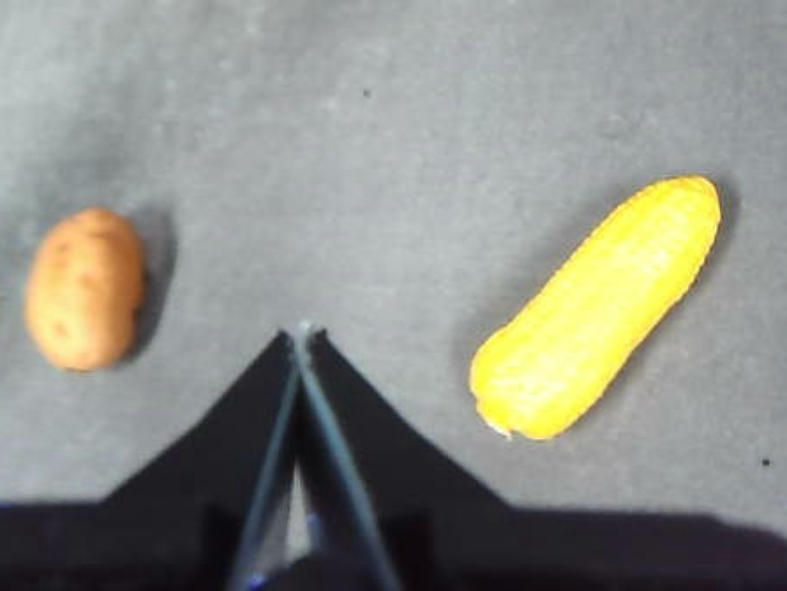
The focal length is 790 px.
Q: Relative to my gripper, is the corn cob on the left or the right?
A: right
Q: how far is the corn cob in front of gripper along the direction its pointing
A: 15.4cm
